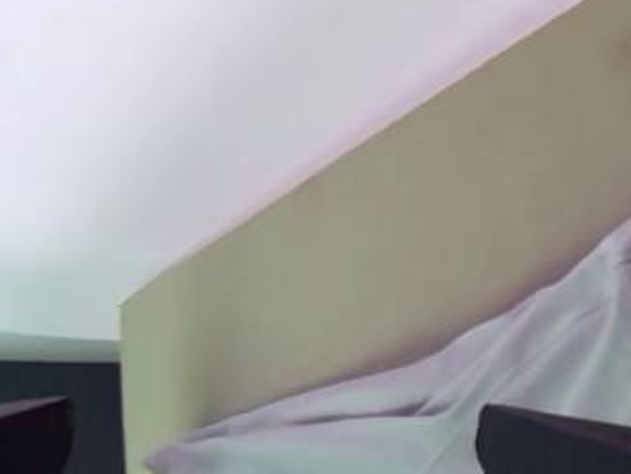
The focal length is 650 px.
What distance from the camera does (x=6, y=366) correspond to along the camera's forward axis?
177.3 cm

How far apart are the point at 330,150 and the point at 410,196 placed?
0.110 meters

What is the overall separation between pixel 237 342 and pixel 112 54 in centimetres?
33.0

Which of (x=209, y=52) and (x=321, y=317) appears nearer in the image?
(x=209, y=52)

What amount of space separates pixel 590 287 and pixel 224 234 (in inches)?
17.76

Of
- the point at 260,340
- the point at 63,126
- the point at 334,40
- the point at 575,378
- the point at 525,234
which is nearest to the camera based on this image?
the point at 575,378

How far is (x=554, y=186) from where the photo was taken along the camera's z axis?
1.059 ft

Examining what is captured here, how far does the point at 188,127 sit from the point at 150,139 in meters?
0.036

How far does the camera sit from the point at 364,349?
1.489 ft

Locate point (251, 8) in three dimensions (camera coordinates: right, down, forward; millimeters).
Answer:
(-36, -131, 357)

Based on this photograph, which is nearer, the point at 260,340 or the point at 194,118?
the point at 194,118

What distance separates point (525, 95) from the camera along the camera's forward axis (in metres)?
0.341

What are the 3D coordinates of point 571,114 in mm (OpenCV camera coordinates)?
(132, -63, 313)

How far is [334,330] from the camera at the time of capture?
488 millimetres

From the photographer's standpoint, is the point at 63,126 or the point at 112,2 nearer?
the point at 112,2

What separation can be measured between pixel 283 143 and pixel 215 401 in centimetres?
30.0

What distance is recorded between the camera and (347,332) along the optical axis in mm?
472

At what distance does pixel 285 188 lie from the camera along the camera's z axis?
57.2 centimetres

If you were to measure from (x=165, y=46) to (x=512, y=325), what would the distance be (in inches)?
10.31

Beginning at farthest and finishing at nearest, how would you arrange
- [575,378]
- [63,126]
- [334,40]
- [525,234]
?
[63,126] > [334,40] > [525,234] > [575,378]

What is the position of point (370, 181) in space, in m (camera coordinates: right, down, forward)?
(0.039, -0.040, 0.462)

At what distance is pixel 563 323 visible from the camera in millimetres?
300

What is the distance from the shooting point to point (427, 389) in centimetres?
37.9
